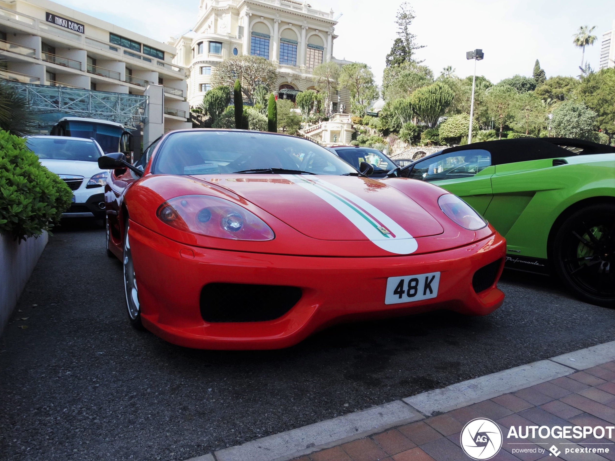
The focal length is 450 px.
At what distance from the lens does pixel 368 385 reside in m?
1.99

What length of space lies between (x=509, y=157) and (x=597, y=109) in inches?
2204

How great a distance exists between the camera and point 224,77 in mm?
61325

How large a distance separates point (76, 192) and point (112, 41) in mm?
45046

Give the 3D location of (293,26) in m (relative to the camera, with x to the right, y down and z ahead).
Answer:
(-2.41, -34.65, 77.30)

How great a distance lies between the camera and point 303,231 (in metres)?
2.04

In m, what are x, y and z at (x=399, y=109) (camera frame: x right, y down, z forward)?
(9.56, -12.59, 47.19)

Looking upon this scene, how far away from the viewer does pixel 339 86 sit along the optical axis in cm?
7125

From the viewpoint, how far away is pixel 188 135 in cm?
321

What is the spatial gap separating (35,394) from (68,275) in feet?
7.34

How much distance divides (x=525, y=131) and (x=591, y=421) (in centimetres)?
5035

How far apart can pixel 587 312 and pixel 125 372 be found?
2.88m

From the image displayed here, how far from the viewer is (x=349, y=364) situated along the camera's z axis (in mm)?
2200

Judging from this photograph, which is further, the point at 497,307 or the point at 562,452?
the point at 497,307

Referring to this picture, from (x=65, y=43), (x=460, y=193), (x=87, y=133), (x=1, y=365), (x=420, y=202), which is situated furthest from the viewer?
(x=65, y=43)

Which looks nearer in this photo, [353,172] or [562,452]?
[562,452]

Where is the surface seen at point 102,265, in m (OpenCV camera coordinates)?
(-1.96, 0.33, 4.33)

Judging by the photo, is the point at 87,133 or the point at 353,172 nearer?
the point at 353,172

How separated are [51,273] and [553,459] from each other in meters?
3.94

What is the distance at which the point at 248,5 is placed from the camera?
2858 inches

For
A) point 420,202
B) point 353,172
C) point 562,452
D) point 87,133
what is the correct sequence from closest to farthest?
point 562,452 < point 420,202 < point 353,172 < point 87,133

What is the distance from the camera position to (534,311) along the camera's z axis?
10.1 ft

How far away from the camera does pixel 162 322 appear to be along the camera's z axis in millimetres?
2035
